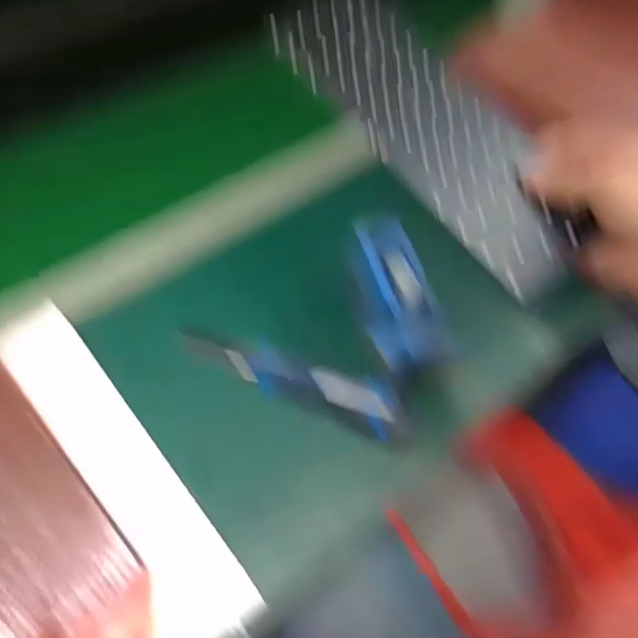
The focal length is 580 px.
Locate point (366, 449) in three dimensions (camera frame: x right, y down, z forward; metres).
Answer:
(0.038, 0.110, 0.508)

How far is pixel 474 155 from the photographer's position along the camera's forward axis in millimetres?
427

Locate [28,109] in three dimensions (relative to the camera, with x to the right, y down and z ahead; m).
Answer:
(-0.329, -0.237, 0.615)

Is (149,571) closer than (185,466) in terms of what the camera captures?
Yes

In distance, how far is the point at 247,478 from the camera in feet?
1.625

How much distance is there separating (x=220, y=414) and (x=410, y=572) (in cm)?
24.2

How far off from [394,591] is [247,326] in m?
0.283

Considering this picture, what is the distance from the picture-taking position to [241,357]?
1.674 feet

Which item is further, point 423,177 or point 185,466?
point 185,466

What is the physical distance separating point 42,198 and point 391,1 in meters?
0.994

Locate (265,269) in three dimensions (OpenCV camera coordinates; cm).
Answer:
(-5.2, -4.7, 54.1)

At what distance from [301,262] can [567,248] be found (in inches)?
8.80

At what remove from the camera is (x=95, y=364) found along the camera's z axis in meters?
0.501

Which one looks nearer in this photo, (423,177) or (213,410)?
(423,177)

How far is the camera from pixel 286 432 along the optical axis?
0.500 metres

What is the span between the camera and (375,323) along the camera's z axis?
518mm

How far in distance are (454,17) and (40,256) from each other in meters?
0.977

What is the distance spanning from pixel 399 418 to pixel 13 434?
1.049ft

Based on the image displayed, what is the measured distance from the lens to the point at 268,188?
616 millimetres

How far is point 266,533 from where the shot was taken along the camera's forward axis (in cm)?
48.3

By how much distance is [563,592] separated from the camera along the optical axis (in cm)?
110.2

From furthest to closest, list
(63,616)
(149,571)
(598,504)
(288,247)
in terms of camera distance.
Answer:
1. (598,504)
2. (288,247)
3. (149,571)
4. (63,616)

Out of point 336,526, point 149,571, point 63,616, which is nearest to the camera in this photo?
point 63,616
